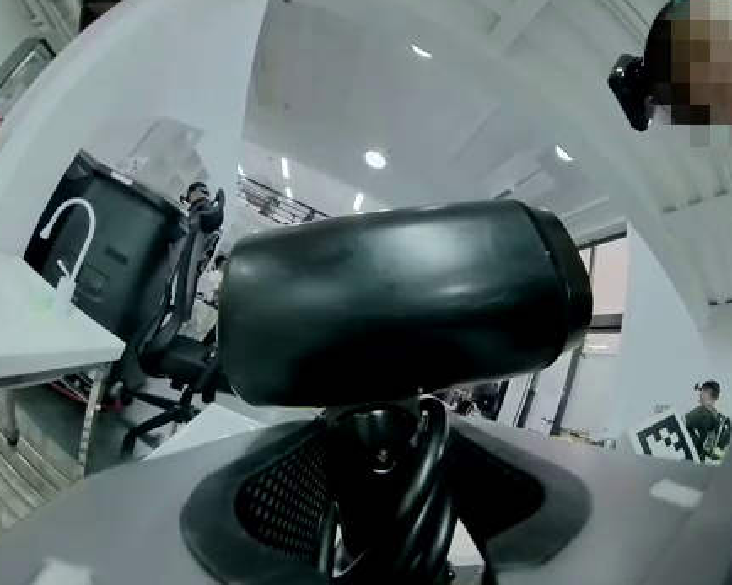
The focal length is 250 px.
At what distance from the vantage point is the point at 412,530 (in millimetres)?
80

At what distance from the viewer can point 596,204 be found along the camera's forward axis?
11.567ft

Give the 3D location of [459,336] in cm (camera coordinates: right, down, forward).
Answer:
(3.3, 1.5, 8.5)

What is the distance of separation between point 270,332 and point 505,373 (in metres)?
0.09

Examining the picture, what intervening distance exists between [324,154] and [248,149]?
2.15 m

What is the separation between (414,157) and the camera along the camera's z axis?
206.74 inches

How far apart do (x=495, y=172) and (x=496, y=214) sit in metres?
5.68

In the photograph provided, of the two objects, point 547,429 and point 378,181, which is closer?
point 547,429

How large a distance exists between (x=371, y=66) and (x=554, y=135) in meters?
3.41

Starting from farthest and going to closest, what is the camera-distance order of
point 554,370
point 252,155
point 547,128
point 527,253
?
point 252,155
point 554,370
point 547,128
point 527,253

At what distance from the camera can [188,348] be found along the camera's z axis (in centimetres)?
107.0

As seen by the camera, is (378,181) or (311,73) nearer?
(311,73)

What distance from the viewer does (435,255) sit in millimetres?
88

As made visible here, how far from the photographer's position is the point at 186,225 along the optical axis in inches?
42.14

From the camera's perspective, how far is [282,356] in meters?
0.09

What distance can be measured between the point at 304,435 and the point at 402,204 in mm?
7109

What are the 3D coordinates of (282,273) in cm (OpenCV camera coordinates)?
(-3.1, -0.7, 9.2)

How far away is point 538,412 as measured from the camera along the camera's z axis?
377.8 centimetres

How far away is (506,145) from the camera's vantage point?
3.90 meters

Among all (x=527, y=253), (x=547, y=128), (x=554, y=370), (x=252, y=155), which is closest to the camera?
(x=527, y=253)

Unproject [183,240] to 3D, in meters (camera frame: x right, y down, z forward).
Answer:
(-0.886, -0.255, 1.085)

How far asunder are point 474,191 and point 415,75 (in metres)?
2.75

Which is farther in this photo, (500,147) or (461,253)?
(500,147)
